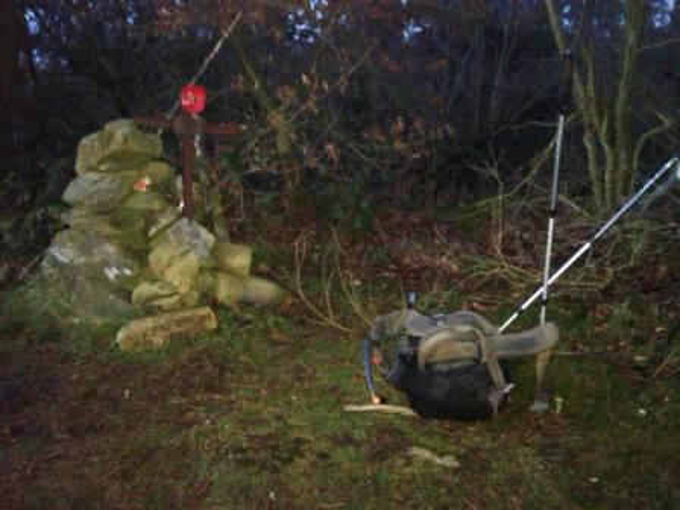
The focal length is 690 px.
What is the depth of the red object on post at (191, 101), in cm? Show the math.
Edge pixels: (193, 83), (193, 115)
Actual span ≈ 25.1 cm
Apparent span = 115 - 83 = 32 px
Depth = focal length × actual span / apparent span = 690 × 25.1 / 32 = 541.2 cm
